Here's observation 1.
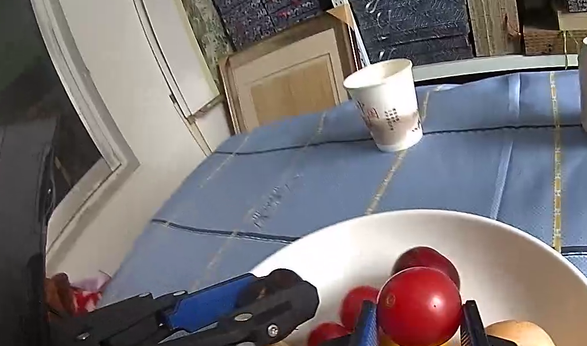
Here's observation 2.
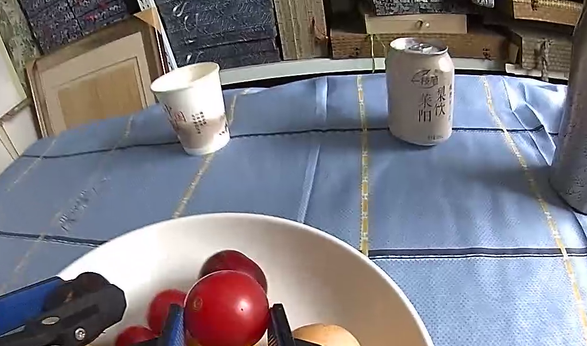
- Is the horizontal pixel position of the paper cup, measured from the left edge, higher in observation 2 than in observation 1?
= no
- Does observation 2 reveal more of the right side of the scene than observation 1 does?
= yes
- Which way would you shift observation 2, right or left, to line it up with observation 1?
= right
